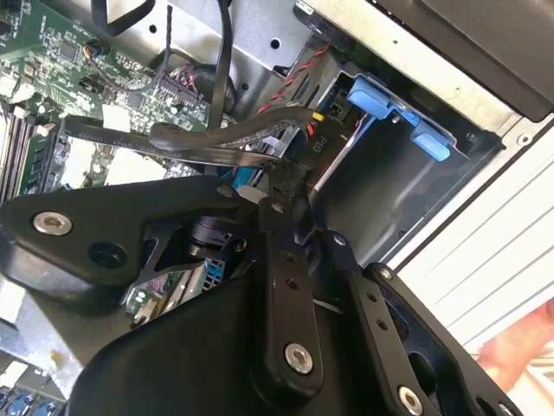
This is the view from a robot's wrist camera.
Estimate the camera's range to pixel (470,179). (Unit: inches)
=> 5.4
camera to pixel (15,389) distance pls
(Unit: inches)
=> 12.2
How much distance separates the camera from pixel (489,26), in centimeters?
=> 10.8
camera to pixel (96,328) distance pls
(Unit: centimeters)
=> 6.6
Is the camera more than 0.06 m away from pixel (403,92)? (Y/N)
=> Y
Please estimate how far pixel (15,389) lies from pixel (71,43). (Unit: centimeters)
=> 30.7
